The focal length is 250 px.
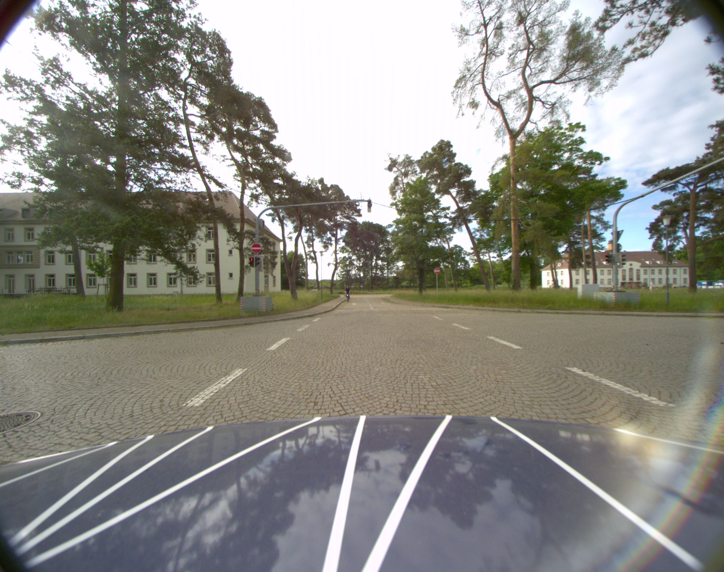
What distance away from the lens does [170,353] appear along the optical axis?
6824 millimetres

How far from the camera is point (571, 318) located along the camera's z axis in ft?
44.1

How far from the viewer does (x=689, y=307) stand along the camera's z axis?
566 inches

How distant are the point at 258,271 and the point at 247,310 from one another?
2987 cm

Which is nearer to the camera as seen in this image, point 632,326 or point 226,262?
point 632,326

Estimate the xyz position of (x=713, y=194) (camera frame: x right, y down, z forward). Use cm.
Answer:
(3095, -834, 2250)

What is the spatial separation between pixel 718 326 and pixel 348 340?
15.3m

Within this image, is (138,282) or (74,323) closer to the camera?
(74,323)

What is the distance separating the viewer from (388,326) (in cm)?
1095

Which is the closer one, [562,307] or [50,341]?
[50,341]

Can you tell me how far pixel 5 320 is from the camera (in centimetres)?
1155

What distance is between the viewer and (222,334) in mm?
9713

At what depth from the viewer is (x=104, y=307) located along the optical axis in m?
15.4

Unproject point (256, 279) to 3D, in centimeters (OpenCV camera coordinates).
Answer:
(-1747, -152, 4160)

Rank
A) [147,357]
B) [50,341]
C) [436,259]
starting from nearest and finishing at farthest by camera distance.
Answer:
[147,357], [50,341], [436,259]

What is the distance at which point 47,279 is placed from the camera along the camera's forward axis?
3799cm

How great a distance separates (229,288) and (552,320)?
39081 mm

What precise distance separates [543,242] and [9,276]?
229 feet

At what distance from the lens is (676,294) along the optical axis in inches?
623

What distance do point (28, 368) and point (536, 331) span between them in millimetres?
14444

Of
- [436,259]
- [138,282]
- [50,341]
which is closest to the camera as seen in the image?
[50,341]

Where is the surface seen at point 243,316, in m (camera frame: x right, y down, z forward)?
(-6.49, 1.49, 13.75)

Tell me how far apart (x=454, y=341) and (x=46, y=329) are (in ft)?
50.7
